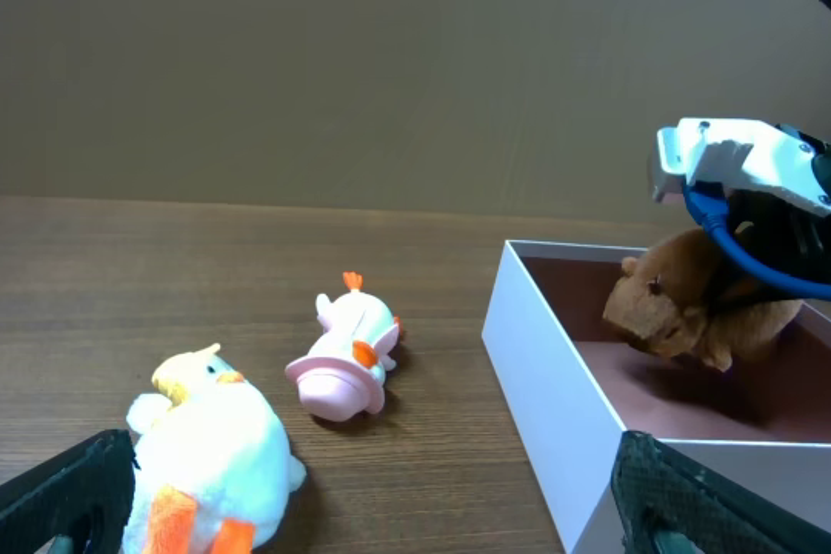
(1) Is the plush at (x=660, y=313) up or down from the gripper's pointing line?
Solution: down
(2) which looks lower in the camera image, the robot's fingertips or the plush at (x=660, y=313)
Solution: the robot's fingertips
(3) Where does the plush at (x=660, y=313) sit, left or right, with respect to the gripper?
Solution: right
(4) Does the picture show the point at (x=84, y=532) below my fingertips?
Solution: yes
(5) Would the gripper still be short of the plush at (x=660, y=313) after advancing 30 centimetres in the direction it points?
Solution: no
